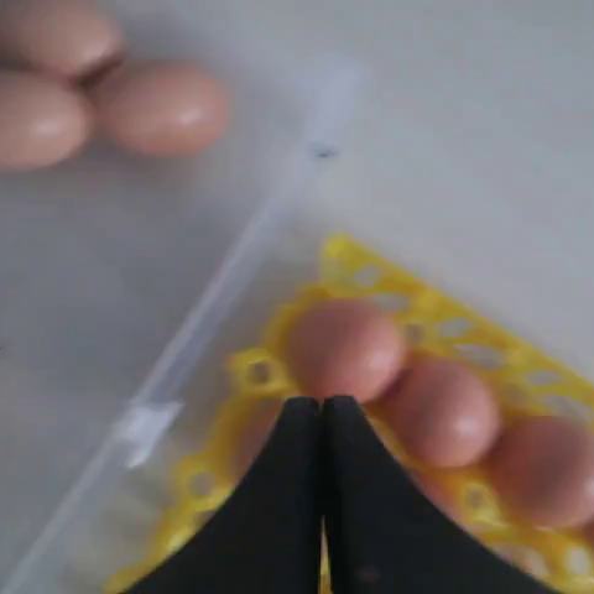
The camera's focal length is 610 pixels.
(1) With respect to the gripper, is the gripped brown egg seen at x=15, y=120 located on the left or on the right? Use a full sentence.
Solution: To bring the tool in line with the gripped brown egg seen at x=15, y=120, nudge it left.
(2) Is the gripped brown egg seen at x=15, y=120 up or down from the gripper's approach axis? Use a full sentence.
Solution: In the gripper's frame, the vertical direction toward the gripped brown egg seen at x=15, y=120 is up.
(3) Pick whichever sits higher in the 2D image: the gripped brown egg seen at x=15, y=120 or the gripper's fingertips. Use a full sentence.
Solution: In the 2D image, the gripped brown egg seen at x=15, y=120 appears higher than the gripper's fingertips.
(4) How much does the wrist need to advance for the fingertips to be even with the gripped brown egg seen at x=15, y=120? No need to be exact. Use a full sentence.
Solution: The approach depth from the fingertips to the gripped brown egg seen at x=15, y=120 is about 14 centimeters.
